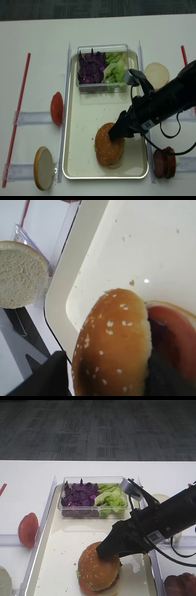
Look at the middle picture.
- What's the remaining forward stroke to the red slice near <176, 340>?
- around 3 cm
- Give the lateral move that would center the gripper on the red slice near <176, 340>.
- 4 cm right
